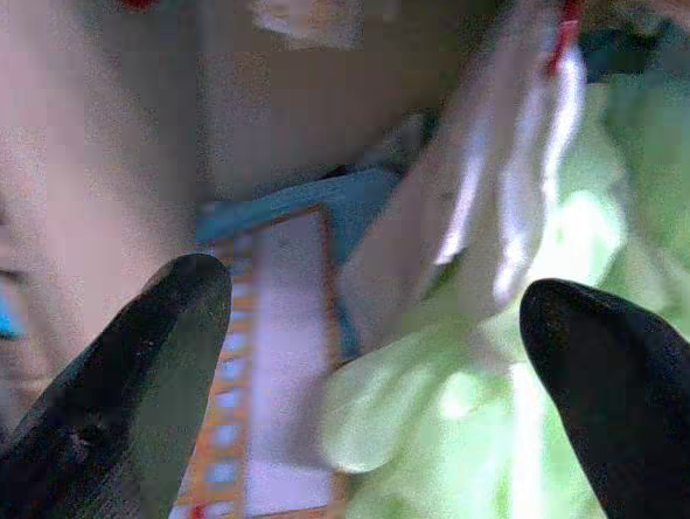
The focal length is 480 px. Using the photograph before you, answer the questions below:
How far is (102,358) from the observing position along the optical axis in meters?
0.07

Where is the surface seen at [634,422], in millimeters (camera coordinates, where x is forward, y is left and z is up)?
(68, -42, -23)

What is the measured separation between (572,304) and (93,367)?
0.262 ft

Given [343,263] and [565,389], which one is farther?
[343,263]

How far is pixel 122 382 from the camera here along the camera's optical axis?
6.2 centimetres

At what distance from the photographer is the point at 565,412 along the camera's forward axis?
0.290 feet

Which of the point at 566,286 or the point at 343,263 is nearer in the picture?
the point at 566,286

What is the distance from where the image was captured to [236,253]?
0.64m

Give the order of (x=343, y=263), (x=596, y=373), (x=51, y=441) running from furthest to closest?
(x=343, y=263)
(x=596, y=373)
(x=51, y=441)

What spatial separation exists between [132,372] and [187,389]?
0.055 feet

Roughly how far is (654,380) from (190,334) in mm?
69

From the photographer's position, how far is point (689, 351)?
6.9 cm

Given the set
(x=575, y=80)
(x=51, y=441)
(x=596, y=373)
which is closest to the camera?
(x=51, y=441)

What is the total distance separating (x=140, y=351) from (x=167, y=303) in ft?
0.04

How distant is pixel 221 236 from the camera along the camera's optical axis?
0.67 meters

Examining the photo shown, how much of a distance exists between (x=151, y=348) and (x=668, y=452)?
0.231ft

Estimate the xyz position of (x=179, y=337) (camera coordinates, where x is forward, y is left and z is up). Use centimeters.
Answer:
(7.3, 2.5, -1.2)

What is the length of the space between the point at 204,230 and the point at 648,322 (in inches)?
25.59

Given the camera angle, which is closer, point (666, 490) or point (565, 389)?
point (666, 490)

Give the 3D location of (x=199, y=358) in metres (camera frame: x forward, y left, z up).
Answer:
(0.085, 0.026, -0.017)

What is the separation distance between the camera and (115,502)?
58 mm

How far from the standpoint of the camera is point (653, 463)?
0.06 metres

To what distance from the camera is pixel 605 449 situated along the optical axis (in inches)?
2.96
